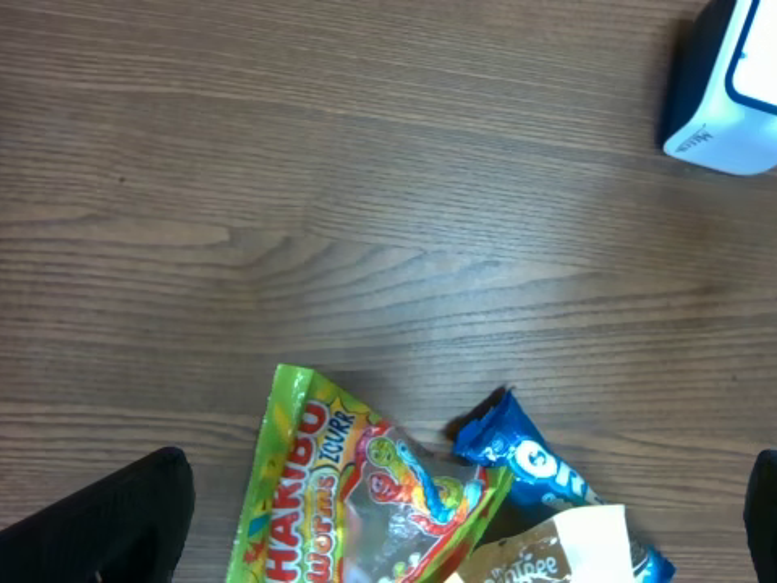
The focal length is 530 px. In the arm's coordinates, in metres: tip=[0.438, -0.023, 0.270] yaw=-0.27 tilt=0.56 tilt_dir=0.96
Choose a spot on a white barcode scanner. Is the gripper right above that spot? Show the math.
White barcode scanner: pixel (760, 54)
Where the gripper would land: (377, 365)
Error right in the picture ~ 0.244 m
Error up in the picture ~ 0.214 m
Picture right, in the arm's axes = (cos(yaw), sin(yaw)) = (cos(-0.27), sin(-0.27)) = (0.964, -0.267)
Picture up, in the arm's axes = (-sin(yaw), cos(yaw)) = (0.267, 0.964)
Move = error right * picture right + error up * picture up = 0.244 * (0.964, -0.267) + 0.214 * (0.267, 0.964) = (0.292, 0.141) m
New position = tip + move = (0.438, -0.023) + (0.292, 0.141) = (0.730, 0.118) m
Distance to move = sqrt(0.292**2 + 0.141**2) = 0.324 m
Lined up (within 0.02 m)? 0.324 >= 0.02, so no
